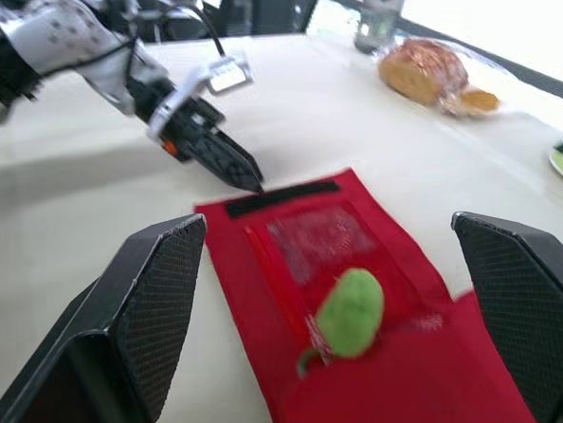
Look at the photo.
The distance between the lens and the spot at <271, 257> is 13 inches.
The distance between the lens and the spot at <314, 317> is 11 inches.
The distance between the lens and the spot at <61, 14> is 12 inches.
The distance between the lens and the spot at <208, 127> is 14 inches.
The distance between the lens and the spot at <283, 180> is 16 inches.
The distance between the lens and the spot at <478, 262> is 4 inches.
